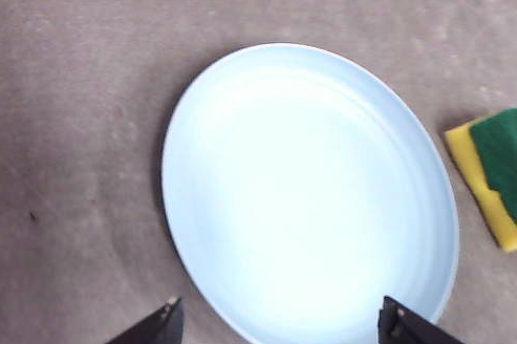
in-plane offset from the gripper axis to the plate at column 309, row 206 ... Right by 0.7 inches, down by 1.1 inches
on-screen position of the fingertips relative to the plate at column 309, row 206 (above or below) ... Below
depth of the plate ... 12.1 inches
